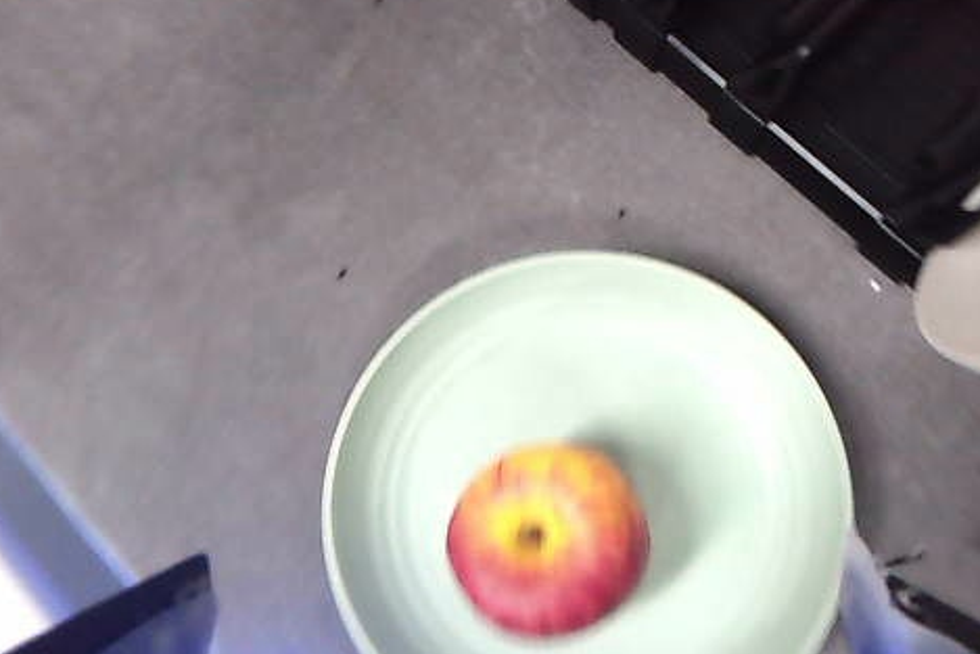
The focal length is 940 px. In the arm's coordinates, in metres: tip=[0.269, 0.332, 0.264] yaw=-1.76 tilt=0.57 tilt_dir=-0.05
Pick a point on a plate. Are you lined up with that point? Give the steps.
Plate: pixel (730, 425)
Where the gripper would land: (579, 586)
Error right in the picture ≈ 0.057 m
Error up in the picture ≈ 0.064 m
Picture right, in the arm's axes = (cos(yaw), sin(yaw)) = (cos(-1.76), sin(-1.76)) = (-0.188, -0.982)
Picture up, in the arm's axes = (-sin(yaw), cos(yaw)) = (0.982, -0.188)
Move = error right · picture right + error up · picture up = 0.057 · (-0.188, -0.982) + 0.064 · (0.982, -0.188) = (0.052, -0.068) m
New position = tip + move = (0.269, 0.332) + (0.052, -0.068) = (0.321, 0.264) m
Length of the move = √(0.052² + (-0.068)²) = 0.086 m
Lined up (within 0.02 m)? 0.086 ≥ 0.02, so no
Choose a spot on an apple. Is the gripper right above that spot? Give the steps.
Apple: pixel (550, 542)
Where the gripper would land: (579, 586)
Error right in the picture ≈ -0.010 m
Error up in the picture ≈ 0.014 m
Picture right, in the arm's axes = (cos(yaw), sin(yaw)) = (cos(-1.76), sin(-1.76)) = (-0.188, -0.982)
Picture up, in the arm's axes = (-sin(yaw), cos(yaw)) = (0.982, -0.188)
Move = error right · picture right + error up · picture up = -0.010 · (-0.188, -0.982) + 0.014 · (0.982, -0.188) = (0.016, 0.007) m
New position = tip + move = (0.269, 0.332) + (0.016, 0.007) = (0.285, 0.339) m
Length of the move = √(0.016² + 0.007²) = 0.017 m
Lined up (within 0.02 m)? 0.017 < 0.02, so yes
